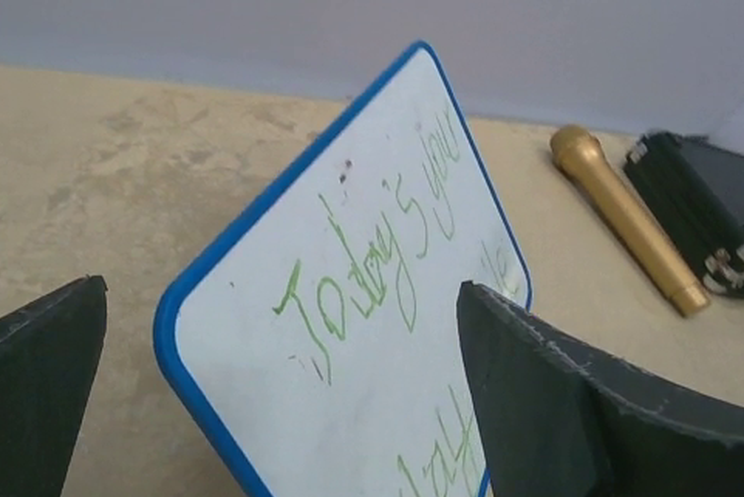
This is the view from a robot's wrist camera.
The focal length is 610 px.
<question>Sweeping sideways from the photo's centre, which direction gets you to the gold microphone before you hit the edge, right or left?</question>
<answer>right</answer>
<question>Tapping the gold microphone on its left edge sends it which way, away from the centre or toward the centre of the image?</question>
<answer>away from the centre</answer>
